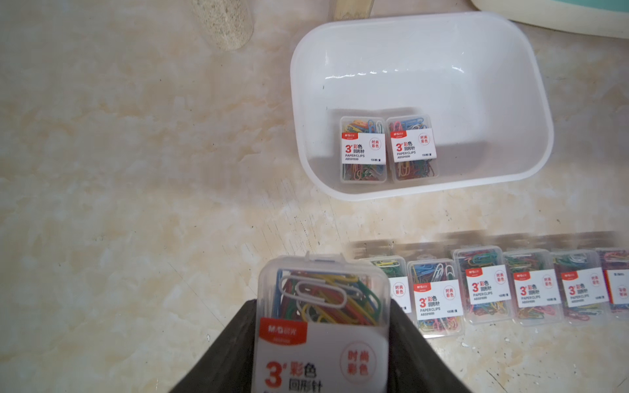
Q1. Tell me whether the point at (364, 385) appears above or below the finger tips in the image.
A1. below

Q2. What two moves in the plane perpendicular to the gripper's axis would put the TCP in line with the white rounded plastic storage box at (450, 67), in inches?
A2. 7 right / 4 up

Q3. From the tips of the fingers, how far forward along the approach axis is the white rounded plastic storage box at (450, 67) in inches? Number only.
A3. 10

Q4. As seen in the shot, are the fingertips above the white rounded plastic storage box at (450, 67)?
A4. no

